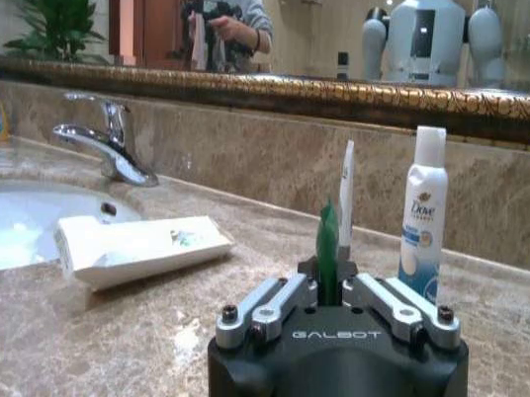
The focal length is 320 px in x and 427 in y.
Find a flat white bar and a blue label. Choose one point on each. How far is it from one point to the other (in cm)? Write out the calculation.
Flat white bar: pixel (138, 247), depth ≈ 30.9 cm
Blue label: pixel (411, 235), depth ≈ 30.7 cm
Difference across the image ≈ 26.2 cm
Depth difference = 30.9 − 30.7 = 0.2 cm
Distance = √(difference across the image² + depth difference²) = √(26.2² + 0.2²) = 26.2 cm
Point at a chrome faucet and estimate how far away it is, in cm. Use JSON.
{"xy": [104, 143], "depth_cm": 60.0}
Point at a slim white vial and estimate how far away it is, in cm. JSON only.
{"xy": [345, 191], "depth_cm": 41.1}
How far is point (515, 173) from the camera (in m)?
0.433
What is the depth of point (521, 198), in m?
0.431
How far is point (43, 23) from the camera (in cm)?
116.5
